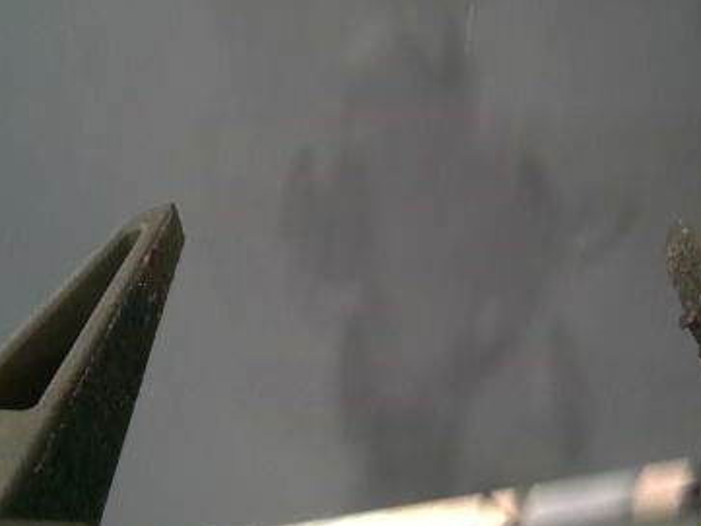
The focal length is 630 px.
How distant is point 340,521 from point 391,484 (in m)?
0.041

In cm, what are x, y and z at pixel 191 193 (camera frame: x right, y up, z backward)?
(-7.9, 3.5, -31.5)

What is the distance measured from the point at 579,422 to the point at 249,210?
20.9cm

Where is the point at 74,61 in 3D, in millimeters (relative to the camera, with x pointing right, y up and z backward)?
(-130, 95, -298)

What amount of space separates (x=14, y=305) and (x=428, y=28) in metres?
0.260

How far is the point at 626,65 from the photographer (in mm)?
276

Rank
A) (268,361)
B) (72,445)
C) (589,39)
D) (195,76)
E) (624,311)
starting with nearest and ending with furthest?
(72,445) → (589,39) → (195,76) → (624,311) → (268,361)

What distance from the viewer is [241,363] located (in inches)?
13.65

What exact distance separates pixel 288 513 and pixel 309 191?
0.196m

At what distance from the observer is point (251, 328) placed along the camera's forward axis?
0.339m

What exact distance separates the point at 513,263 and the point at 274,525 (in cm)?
21.3

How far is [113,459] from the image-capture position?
0.310 ft

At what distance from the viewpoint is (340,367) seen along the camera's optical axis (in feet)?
1.122

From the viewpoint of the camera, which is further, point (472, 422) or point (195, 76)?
point (472, 422)

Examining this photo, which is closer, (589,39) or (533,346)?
(589,39)

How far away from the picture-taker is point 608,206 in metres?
0.299

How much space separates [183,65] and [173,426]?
0.200 m

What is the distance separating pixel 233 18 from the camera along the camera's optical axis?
0.935 ft

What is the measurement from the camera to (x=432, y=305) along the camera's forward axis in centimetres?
32.5

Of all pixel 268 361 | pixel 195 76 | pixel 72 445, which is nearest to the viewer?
pixel 72 445

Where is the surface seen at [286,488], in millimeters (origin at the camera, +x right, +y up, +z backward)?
(-37, -131, -371)

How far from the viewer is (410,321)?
32.9cm

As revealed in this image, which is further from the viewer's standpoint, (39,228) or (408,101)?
(39,228)
